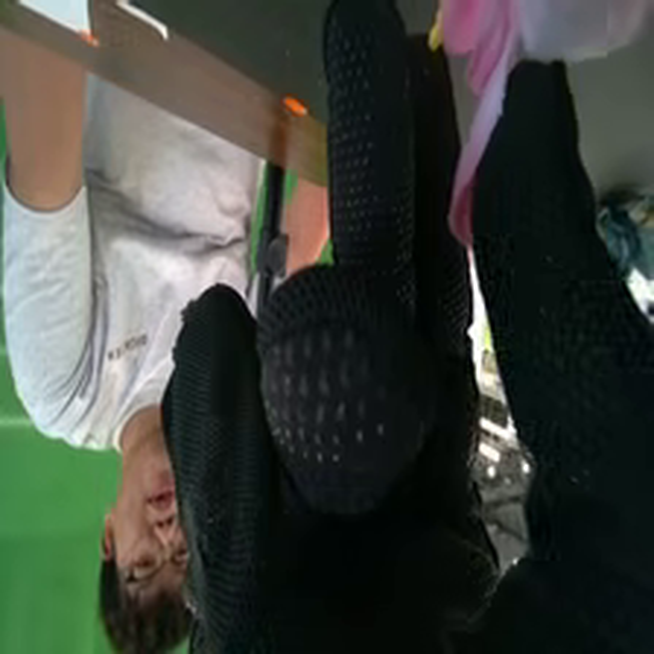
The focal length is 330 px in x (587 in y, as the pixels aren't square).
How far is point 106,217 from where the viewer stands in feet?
1.68

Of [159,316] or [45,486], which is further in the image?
[45,486]

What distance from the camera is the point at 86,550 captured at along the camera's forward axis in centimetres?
102.5

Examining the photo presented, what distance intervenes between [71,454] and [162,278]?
26.37 inches

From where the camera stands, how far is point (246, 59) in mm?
198

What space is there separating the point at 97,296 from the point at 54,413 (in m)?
0.12

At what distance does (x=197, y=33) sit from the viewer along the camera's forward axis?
0.18 m

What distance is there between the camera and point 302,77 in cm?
20.0

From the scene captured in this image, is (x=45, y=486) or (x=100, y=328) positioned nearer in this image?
(x=100, y=328)

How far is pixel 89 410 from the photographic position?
53.1cm

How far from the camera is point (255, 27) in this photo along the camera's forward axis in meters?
0.17

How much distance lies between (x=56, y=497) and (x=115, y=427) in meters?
0.60

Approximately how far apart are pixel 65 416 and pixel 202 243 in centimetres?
26.1

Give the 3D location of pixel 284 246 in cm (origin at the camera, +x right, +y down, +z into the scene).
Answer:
(-4.3, -4.2, 31.4)

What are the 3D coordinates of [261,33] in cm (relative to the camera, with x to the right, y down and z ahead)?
(-3.6, -8.6, 17.2)

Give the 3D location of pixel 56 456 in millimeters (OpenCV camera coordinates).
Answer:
(-778, 212, 932)

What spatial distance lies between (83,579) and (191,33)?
4.001 feet

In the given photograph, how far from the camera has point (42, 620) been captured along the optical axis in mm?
950

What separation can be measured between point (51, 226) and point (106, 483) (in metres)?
0.79

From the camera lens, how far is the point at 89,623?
1052 mm
